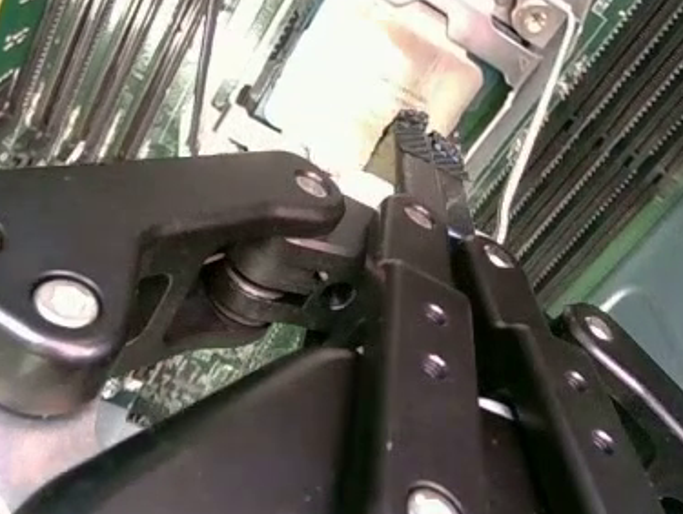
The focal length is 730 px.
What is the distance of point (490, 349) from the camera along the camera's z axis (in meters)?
0.104

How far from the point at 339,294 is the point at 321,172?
0.79 inches

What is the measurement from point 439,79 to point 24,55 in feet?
0.324

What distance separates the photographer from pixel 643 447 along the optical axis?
10.4 cm

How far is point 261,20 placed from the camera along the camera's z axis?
16.9 centimetres

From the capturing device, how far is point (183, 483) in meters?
0.064

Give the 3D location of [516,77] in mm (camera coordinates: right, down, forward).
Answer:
(42, -43, 171)

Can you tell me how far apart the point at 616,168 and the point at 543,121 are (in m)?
0.025

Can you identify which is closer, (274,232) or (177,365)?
(274,232)

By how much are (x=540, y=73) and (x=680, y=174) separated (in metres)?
0.051

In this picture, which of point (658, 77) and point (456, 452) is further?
point (658, 77)

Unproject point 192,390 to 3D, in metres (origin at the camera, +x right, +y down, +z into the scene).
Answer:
(-0.049, 0.044, 0.243)

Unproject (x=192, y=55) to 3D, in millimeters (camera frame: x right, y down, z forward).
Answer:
(-36, -49, 175)

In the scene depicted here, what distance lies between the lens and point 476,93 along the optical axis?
0.570 ft

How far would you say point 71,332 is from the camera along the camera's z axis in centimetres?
6.8

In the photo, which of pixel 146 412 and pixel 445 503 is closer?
pixel 445 503

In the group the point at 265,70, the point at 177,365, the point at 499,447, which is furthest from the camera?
the point at 177,365

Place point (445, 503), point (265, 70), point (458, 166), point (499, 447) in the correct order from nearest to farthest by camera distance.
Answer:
point (445, 503) → point (499, 447) → point (458, 166) → point (265, 70)

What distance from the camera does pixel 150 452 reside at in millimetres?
65

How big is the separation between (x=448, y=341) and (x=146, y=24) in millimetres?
120

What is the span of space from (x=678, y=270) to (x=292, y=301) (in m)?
0.124

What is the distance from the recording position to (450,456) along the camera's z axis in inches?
2.78

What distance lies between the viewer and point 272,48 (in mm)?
170
